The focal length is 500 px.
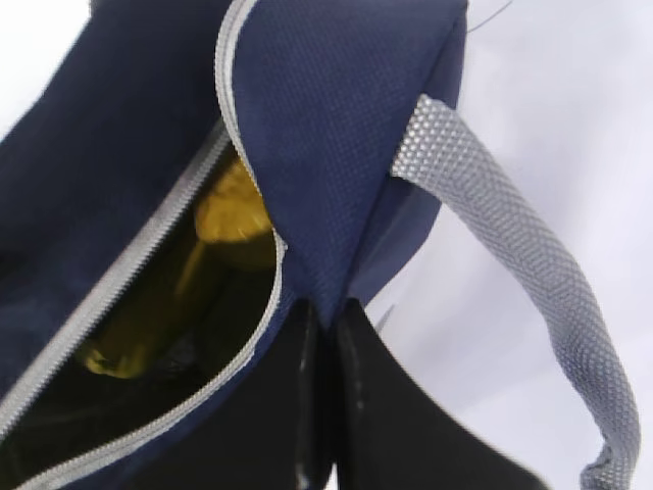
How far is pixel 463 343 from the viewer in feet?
1.162

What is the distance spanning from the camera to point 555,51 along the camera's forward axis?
386 mm

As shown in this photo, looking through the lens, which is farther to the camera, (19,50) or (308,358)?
(19,50)

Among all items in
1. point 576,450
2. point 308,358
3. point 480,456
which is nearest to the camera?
point 480,456

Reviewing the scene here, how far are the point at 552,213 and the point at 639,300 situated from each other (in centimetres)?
8.4

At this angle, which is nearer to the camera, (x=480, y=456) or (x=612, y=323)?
(x=480, y=456)

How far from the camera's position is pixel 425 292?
0.360 m

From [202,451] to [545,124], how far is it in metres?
0.376

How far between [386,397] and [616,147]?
1.210 feet

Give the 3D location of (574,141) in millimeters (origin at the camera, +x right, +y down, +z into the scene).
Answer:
(183, -63, 375)

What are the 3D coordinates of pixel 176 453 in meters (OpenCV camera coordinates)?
(-0.019, 0.028, 0.063)

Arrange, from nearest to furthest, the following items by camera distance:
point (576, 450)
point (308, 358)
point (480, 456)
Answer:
point (480, 456) < point (308, 358) < point (576, 450)

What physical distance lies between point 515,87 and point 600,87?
0.206 ft

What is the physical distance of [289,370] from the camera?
0.279 feet

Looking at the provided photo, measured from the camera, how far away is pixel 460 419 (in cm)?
35.0

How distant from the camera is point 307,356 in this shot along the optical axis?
0.089m

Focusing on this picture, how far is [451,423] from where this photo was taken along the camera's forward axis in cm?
7.1

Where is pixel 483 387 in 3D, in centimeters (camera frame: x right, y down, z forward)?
(10.7, 11.2, 35.0)

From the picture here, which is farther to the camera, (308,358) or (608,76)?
(608,76)

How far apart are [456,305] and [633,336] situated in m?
0.123

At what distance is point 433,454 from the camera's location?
62 millimetres

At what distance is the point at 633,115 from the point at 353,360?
378 mm

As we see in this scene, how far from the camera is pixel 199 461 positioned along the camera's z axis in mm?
61
